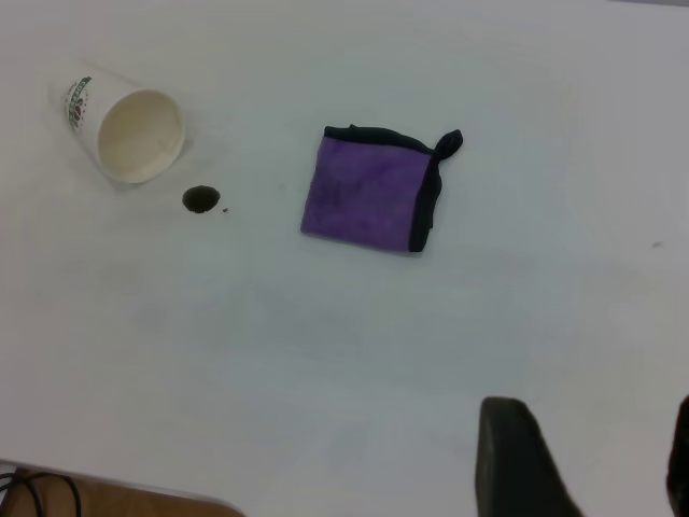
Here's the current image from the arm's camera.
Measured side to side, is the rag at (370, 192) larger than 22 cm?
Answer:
nope
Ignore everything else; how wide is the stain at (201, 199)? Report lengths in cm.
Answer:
around 3.0 cm
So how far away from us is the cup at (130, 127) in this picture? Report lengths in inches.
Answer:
around 24.0 in
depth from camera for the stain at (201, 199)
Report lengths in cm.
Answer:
around 59.8 cm
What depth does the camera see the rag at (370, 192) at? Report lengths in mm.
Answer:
around 583 mm
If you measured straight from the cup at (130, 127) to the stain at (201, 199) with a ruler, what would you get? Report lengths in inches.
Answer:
around 3.8 in
